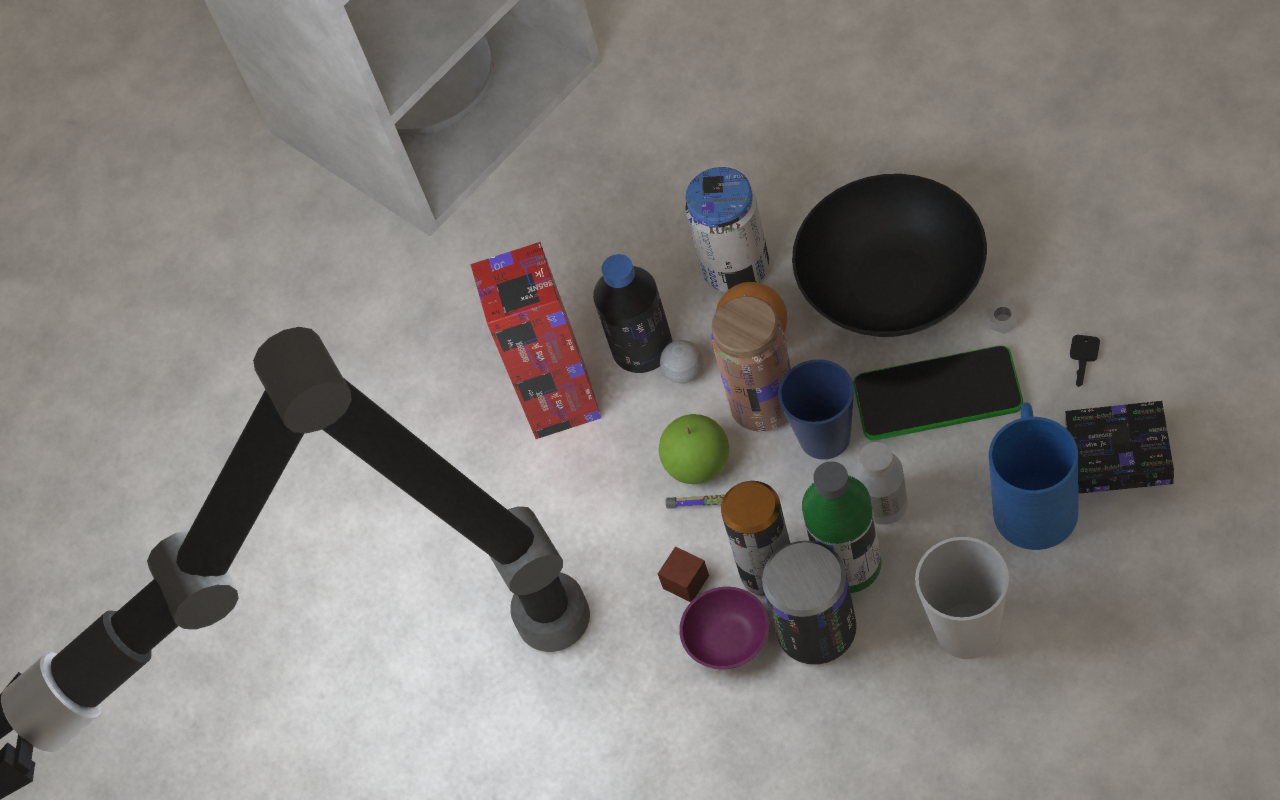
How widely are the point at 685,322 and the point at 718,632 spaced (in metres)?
0.347

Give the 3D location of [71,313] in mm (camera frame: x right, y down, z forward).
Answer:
(-606, -92, 2390)

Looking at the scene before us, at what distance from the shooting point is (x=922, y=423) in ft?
7.005

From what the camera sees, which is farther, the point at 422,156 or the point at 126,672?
the point at 422,156

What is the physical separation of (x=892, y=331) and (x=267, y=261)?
2.221 feet

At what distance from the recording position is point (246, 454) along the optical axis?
65.87 inches

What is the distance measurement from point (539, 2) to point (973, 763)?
955 mm

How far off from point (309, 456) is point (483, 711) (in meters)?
0.346

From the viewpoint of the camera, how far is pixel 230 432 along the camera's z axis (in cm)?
227.6

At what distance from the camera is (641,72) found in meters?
2.426

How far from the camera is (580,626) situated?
6.802 ft

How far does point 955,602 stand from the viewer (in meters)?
2.032

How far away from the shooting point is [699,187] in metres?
2.173

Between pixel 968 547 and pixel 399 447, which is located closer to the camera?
pixel 399 447

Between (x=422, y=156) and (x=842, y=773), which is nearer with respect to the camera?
(x=842, y=773)

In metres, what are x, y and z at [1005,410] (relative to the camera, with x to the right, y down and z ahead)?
(0.347, 0.010, 2.128)

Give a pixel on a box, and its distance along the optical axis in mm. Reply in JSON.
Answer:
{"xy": [1121, 446], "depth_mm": 2066}

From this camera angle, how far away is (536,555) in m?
1.950

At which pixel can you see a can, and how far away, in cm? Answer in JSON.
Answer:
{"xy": [753, 529], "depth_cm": 196.7}
